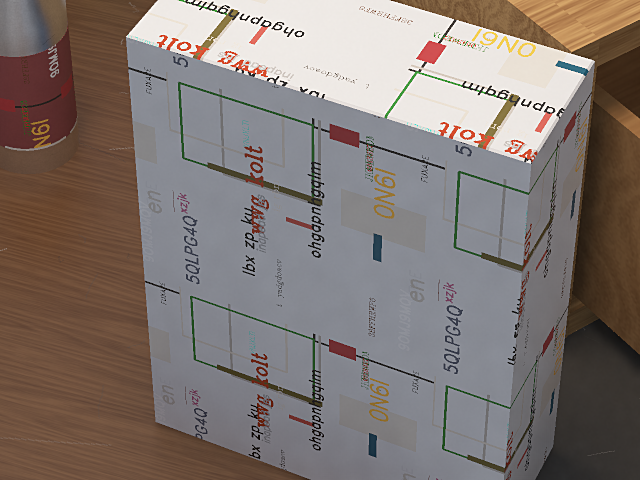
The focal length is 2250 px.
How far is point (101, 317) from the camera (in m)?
1.00
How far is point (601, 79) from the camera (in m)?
1.09
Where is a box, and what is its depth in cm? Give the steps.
Pixel: (356, 234)
Endpoints: (142, 240), (574, 240)
Apparent size = 574 - 142 = 432 px
True size ~ 16.8 cm
Distance from the camera = focal length * true size / apparent size = 2250 * 16.8 / 432 = 87.5 cm
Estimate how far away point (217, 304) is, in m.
0.89
